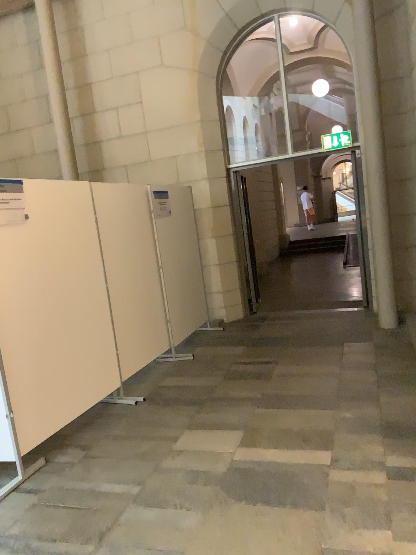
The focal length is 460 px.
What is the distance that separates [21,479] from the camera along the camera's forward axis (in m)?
2.94

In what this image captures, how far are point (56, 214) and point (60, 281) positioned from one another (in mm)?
504

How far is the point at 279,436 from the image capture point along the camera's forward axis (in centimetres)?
309

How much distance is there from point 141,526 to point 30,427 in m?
1.16

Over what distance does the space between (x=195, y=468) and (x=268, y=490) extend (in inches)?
20.2

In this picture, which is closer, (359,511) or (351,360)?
(359,511)

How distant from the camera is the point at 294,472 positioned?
8.65ft

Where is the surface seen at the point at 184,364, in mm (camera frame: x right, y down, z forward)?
(-260, 930, 4859)

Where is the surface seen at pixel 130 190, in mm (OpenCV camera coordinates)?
(-768, -828, 4492)

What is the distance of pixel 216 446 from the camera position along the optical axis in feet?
10.00

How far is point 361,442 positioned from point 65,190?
276 centimetres

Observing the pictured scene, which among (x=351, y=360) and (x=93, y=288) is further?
(x=351, y=360)

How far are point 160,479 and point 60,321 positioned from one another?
1.36 metres

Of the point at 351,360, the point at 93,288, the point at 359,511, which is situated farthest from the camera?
the point at 351,360

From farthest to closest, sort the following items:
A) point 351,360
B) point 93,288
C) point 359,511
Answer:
point 351,360, point 93,288, point 359,511

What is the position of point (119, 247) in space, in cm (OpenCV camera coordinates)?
(-82, -26, 424)

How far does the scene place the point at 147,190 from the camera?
15.6 feet

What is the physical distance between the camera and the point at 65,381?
3418mm

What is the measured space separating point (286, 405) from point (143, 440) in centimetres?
111

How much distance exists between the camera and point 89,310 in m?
3.74

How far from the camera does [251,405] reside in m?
3.63

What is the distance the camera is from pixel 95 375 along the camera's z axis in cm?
378
